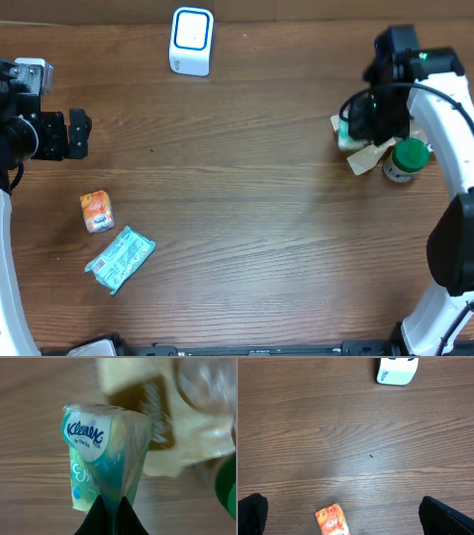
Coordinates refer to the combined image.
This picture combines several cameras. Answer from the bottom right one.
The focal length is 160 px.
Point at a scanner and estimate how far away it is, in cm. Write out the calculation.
Pixel: (396, 369)
Edge pixels: (376, 371), (415, 371)
Size in pixels = 415 - 376 = 39 px
Physical size: about 9.3 cm
Distance = focal length * physical size / size in pixels = 160 * 9.3 / 39 = 38.2 cm
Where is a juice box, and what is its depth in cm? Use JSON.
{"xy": [332, 521], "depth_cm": 32.0}
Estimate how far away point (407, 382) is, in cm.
41.3
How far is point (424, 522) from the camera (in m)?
0.091
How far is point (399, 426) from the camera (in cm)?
40.3
